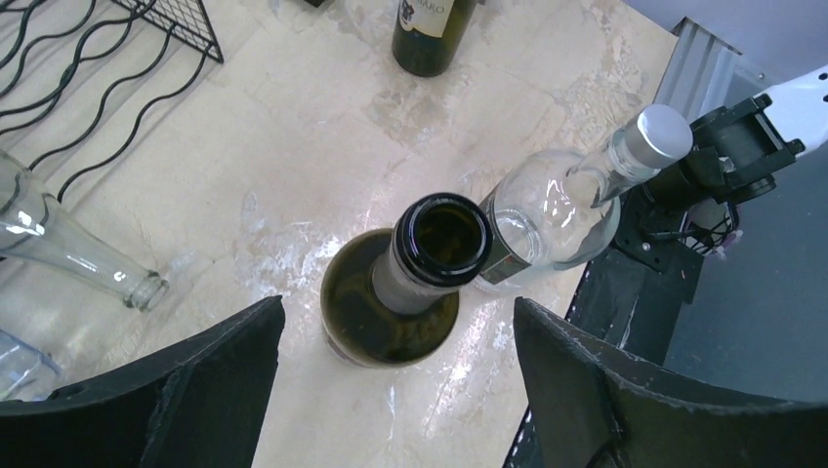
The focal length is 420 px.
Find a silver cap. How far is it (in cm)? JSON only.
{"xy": [656, 131], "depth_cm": 21.6}
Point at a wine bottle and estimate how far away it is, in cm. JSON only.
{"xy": [433, 19], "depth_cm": 40.4}
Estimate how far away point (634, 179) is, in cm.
24.0
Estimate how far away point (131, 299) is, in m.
0.312
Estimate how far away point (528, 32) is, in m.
0.545
